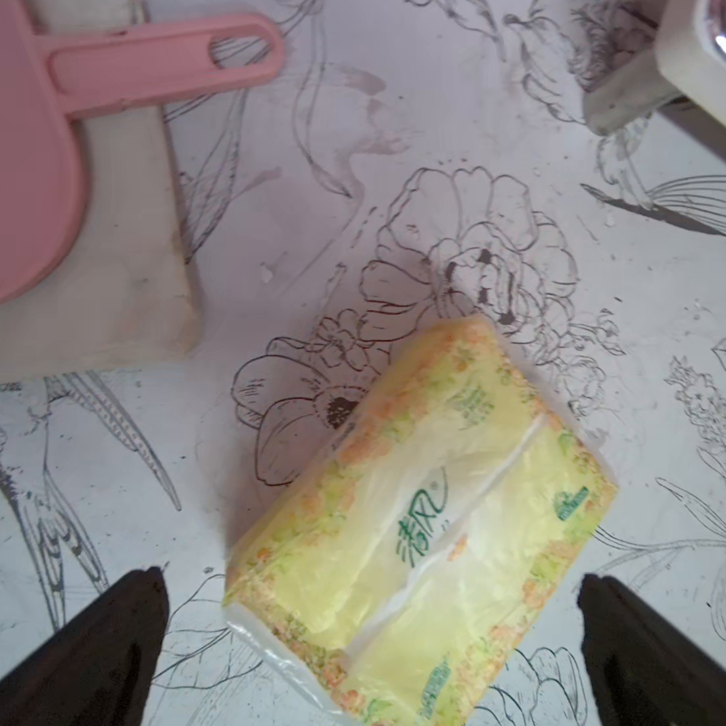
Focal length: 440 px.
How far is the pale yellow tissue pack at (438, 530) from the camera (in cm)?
14.1
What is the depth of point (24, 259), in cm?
14.7
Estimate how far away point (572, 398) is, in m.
0.217
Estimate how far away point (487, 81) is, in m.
0.204
